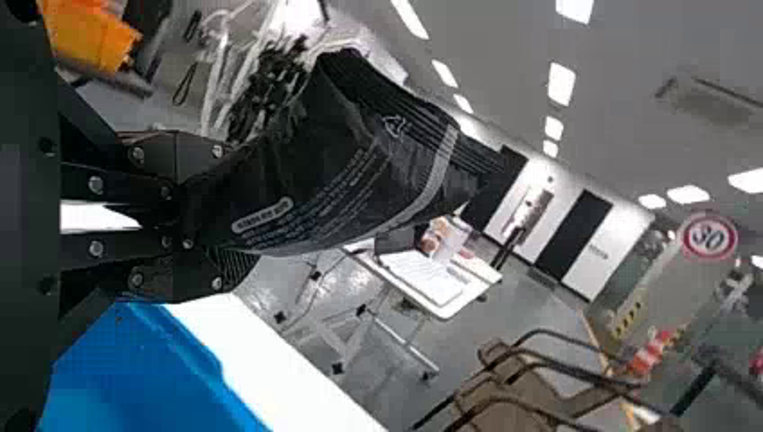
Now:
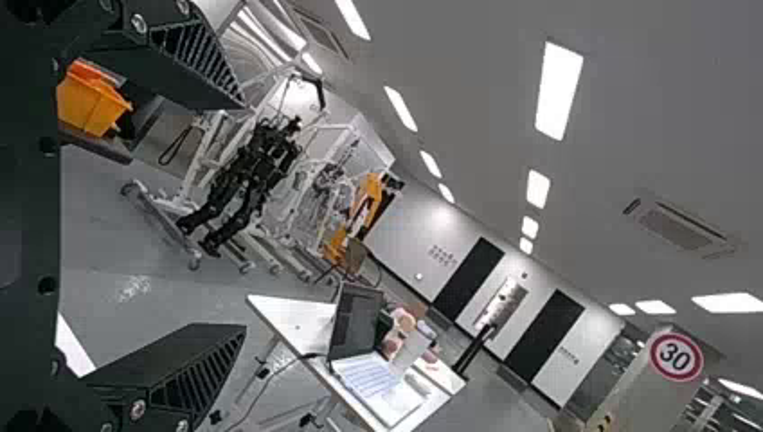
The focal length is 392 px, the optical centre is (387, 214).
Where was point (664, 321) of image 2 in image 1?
[697, 208]
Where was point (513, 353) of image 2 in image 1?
[543, 255]
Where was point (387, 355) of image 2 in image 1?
[427, 252]
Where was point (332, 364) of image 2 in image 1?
[379, 257]
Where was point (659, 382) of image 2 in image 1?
[690, 264]
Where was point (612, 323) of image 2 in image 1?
[642, 217]
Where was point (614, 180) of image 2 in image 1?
[646, 62]
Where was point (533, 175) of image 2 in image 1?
[556, 69]
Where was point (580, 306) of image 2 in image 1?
[608, 204]
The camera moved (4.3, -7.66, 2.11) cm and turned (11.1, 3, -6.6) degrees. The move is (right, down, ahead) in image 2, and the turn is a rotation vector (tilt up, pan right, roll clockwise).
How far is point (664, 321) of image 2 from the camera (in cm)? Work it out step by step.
Match in image 1: (697, 208)
Lens distortion: small
Without the rotation = (697, 208) rotated by (-11.1, -3, 6.6) degrees = (666, 318)
Disparity in y = 318 − 321 = -3 px, too small to triangulate
Depth ≈ 663.7 cm
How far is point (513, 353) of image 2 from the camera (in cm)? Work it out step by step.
Match in image 1: (543, 255)
Lens distortion: small
Without the rotation = (543, 255) rotated by (-11.1, -3, 6.6) degrees = (516, 350)
Disparity in x = 516 − 513 = 3 px, too small to triangulate
Depth ≈ 835.2 cm
